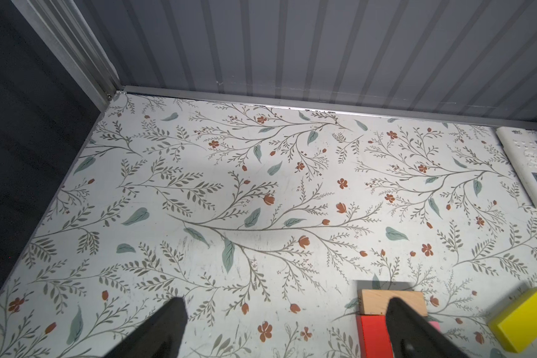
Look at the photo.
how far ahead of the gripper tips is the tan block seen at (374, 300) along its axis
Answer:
approximately 0.100 meters
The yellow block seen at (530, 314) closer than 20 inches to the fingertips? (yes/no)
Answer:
yes
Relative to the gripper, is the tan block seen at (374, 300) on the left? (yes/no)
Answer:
no
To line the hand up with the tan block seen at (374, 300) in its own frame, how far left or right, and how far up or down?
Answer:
right: 0.103 meters; down: 0.130 meters
